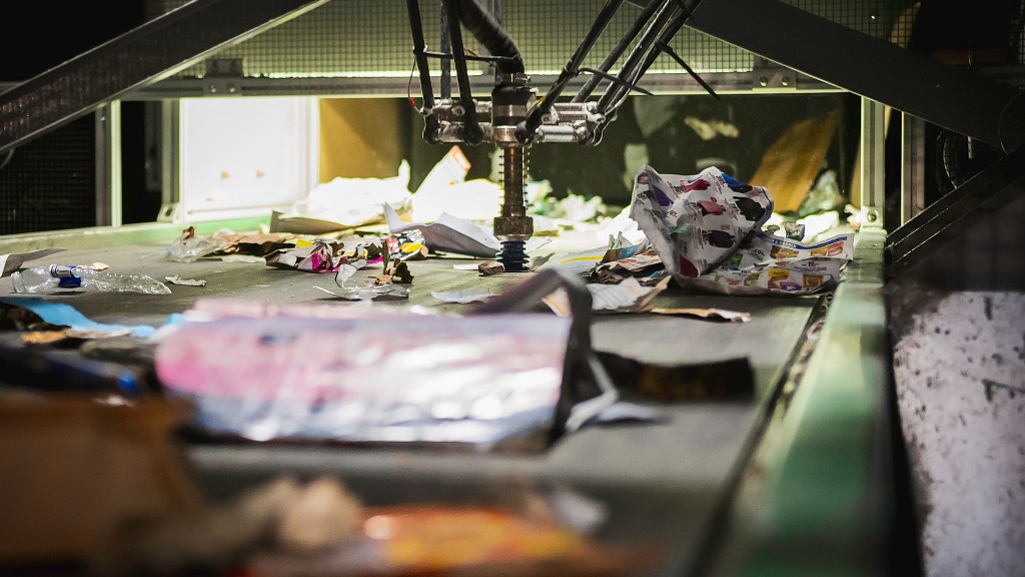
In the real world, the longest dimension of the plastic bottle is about 0.21 meters.
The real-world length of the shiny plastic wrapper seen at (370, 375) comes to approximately 0.35 meters.
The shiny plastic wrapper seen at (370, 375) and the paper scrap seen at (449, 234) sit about 1.21 meters from each other.
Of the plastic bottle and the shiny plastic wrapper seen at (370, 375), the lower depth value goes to the shiny plastic wrapper.
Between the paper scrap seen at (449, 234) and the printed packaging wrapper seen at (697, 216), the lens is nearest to the printed packaging wrapper.
